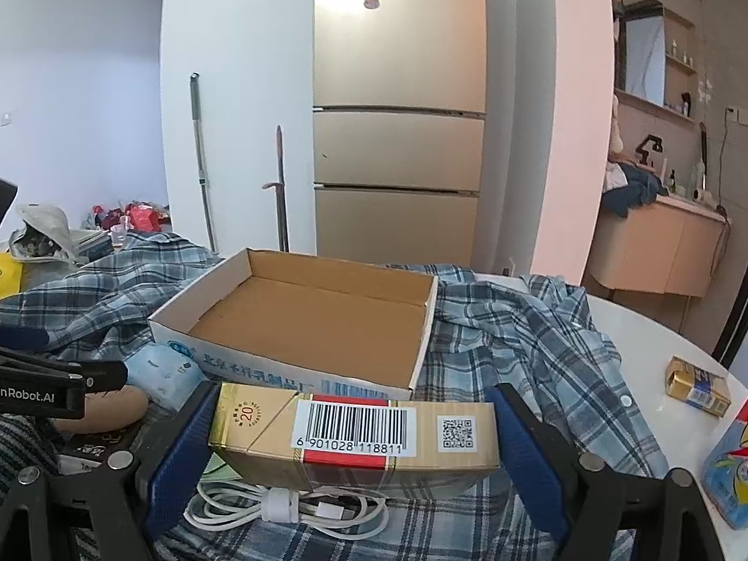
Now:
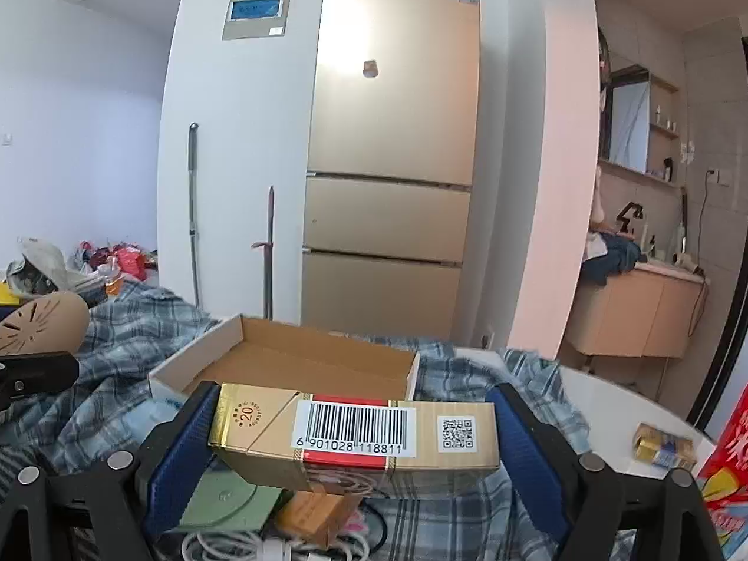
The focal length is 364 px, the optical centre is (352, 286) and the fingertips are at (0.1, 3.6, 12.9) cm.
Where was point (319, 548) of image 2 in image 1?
[330, 496]
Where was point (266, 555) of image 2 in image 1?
[271, 507]
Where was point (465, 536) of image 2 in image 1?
[493, 480]
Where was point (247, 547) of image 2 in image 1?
[253, 497]
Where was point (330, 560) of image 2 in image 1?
[342, 509]
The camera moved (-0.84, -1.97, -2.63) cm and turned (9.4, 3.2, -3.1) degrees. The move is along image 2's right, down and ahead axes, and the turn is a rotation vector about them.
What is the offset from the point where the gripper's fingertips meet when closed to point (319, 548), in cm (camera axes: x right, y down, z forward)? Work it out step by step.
Match in image 1: (330, 496)
Lens distortion: too large to triangulate
Depth by eye ≈ 19.2 cm
Right of the camera ≈ -2.1 cm
Down from the camera ≈ 17.2 cm
Offset = (right, down, depth) − fingertips = (-2.1, 17.2, 19.2) − (0.1, 3.6, 12.9) = (-2.2, 13.6, 6.3) cm
If I closed now, would that point be between the fingertips? no
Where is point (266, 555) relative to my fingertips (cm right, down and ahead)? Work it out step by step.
Match in image 1: (271, 507)
Lens distortion: too large to triangulate
Depth by eye ≈ 17.4 cm
Right of the camera ≈ -5.3 cm
Down from the camera ≈ 16.6 cm
Offset = (right, down, depth) − fingertips = (-5.3, 16.6, 17.4) − (0.1, 3.6, 12.9) = (-5.4, 13.0, 4.5) cm
If I closed now, would that point be between the fingertips? no
